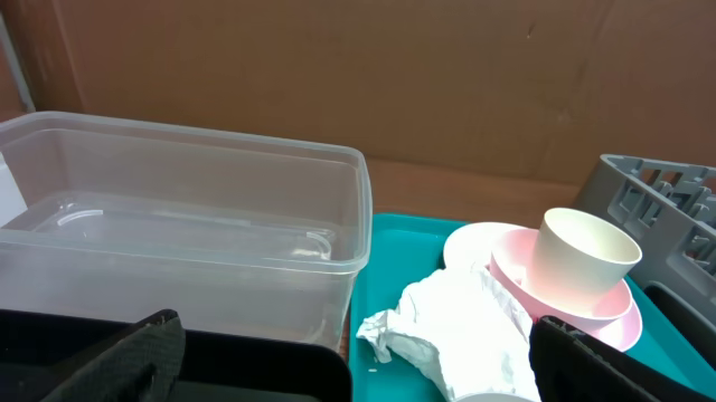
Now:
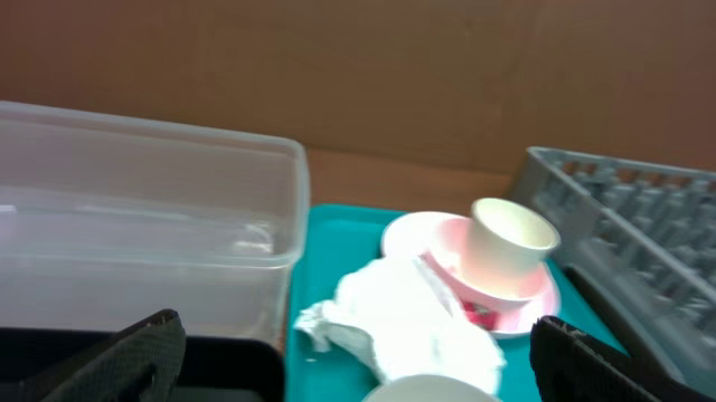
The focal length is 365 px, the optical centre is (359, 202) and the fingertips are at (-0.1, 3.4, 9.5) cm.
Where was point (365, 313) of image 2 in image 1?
[429, 324]
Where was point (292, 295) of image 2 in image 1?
[352, 304]
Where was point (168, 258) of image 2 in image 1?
[234, 260]
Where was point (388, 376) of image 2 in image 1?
[454, 393]
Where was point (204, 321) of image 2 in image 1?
[267, 324]
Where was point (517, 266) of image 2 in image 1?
[594, 281]
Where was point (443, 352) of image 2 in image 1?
[514, 369]
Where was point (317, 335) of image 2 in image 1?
[379, 345]
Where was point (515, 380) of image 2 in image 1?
out of view
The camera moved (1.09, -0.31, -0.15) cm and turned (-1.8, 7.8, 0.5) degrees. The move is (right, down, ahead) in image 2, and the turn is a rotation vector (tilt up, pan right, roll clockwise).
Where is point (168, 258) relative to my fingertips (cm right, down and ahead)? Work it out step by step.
Same point in image 1: (234, 260)
Lens distortion: small, but the shift is too small to rely on once the turn is undone
Estimated depth ~ 20.4 cm
Right of the camera = (x - centre x) * depth / focal length = (168 - 359) * 20.4 / 365 = -10.7 cm
Down from the camera = (y - centre y) * depth / focal length = (258 - 202) * 20.4 / 365 = 3.1 cm
Offset = (right, down, depth) - fingertips = (-10.7, 3.1, 20.4) - (-0.1, 3.4, 9.5) = (-10.6, -0.3, 10.9) cm
Between the fingers? no
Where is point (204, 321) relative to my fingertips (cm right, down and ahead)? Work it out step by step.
Same point in image 1: (267, 324)
Lens distortion: small, but the shift is too small to rely on once the turn is undone
Estimated depth ~ 26.1 cm
Right of the camera = (x - centre x) * depth / focal length = (204 - 359) * 26.1 / 365 = -11.1 cm
Down from the camera = (y - centre y) * depth / focal length = (321 - 202) * 26.1 / 365 = 8.5 cm
Offset = (right, down, depth) - fingertips = (-11.1, 8.5, 26.1) - (-0.1, 3.4, 9.5) = (-11.0, 5.1, 16.6) cm
Between the fingers? no
